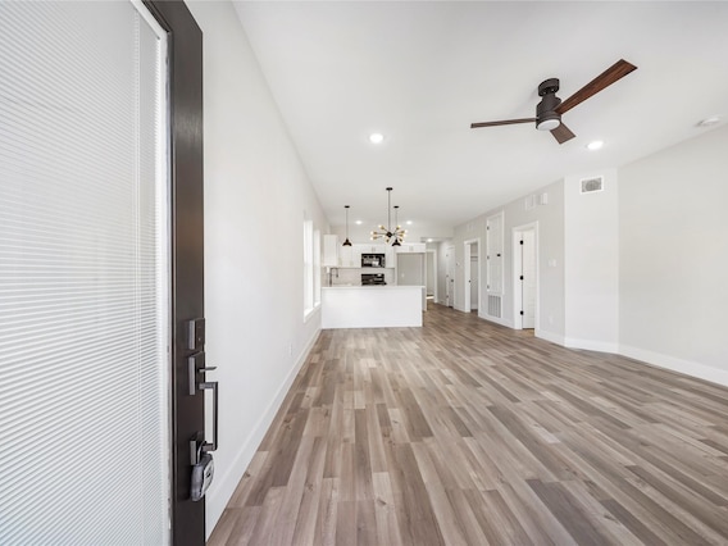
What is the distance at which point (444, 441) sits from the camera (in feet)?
6.67

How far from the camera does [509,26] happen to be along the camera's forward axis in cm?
175

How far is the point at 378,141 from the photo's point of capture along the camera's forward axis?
327 centimetres

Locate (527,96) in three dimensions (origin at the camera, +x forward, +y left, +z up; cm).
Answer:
(241, -137, 147)

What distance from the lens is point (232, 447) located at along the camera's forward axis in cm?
163

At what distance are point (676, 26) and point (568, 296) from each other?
3.64 m

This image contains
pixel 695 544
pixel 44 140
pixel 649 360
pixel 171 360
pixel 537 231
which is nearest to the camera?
pixel 44 140

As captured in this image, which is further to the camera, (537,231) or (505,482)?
(537,231)

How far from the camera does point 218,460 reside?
1.46m

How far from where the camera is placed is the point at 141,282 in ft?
2.66

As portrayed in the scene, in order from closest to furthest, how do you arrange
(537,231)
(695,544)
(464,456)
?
(695,544) < (464,456) < (537,231)

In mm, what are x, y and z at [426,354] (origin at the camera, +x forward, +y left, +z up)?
(4253, -916, -1182)

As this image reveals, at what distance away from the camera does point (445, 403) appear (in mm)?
2636

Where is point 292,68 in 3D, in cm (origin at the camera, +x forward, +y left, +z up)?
(215, 51, 148)

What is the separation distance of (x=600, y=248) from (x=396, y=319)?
12.6 ft

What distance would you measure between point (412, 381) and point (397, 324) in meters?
3.30

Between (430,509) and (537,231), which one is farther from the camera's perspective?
(537,231)

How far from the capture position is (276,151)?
2.61 m

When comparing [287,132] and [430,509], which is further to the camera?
[287,132]

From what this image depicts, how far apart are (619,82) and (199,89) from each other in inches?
116

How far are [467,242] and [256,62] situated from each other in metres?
7.21

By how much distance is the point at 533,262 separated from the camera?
608 centimetres

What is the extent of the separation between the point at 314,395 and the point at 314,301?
294 cm
